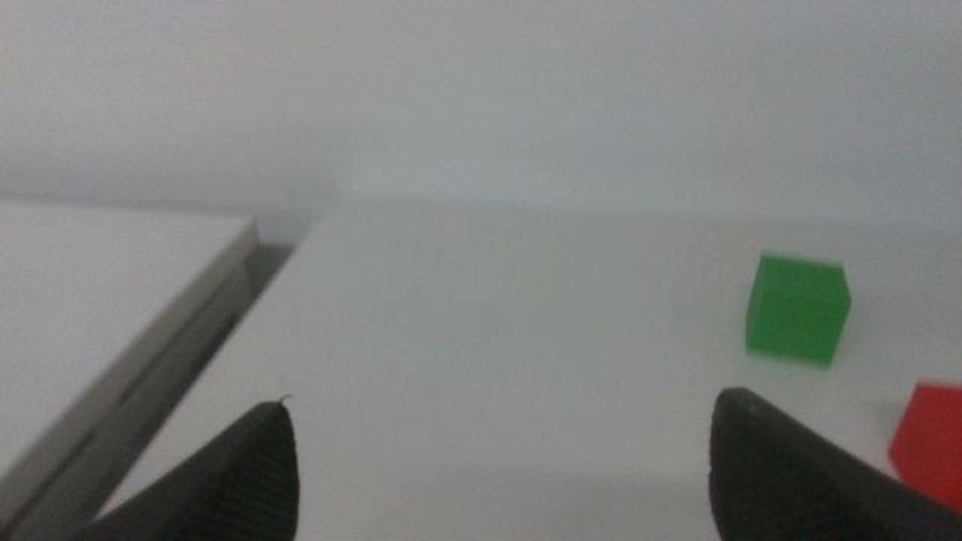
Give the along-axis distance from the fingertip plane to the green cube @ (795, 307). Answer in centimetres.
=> 28.3 cm forward.
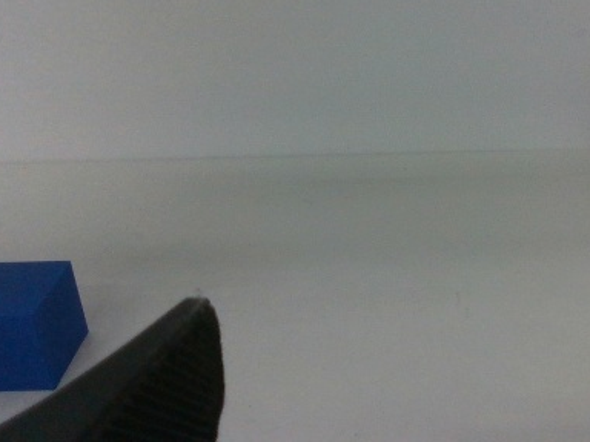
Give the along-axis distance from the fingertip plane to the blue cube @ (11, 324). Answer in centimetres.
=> 20.1 cm forward.
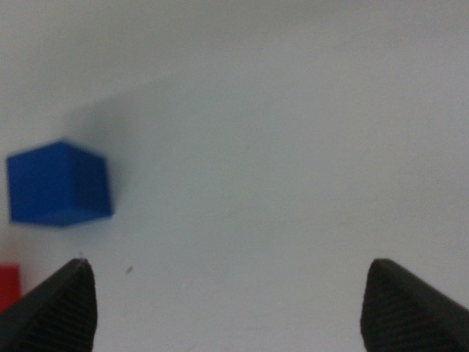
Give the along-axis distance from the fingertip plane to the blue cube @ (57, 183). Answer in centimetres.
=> 17.5 cm forward.
